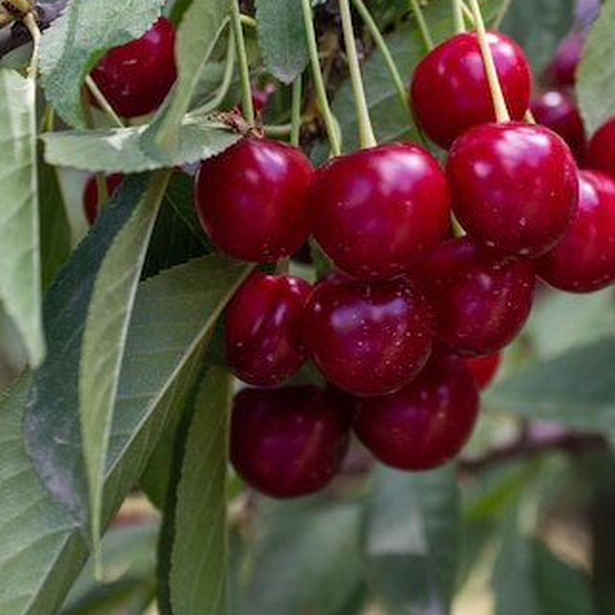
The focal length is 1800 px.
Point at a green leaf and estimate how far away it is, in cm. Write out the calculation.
Pixel: (109, 340)
Endpoints: (94, 531), (151, 176)
Size in the image = √((151 − 94)² + (531 − 176)²) = 360 px
Actual size ≈ 5.0 cm
Depth = focal length × actual size / size in the image = 1800 × 5.0 / 360 = 25.0 cm
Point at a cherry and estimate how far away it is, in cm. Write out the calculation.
Pixel: (379, 209)
Endpoints: (312, 233), (445, 184)
Size in the image = √((445 − 312)² + (233 − 184)²) = 142 px
Actual size ≈ 2.1 cm
Depth = focal length × actual size / size in the image = 1800 × 2.1 / 142 = 26.6 cm
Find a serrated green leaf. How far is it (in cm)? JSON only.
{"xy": [8, 197], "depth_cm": 24.2}
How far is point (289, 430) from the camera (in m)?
0.304
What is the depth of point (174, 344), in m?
0.278
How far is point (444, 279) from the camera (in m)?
0.281
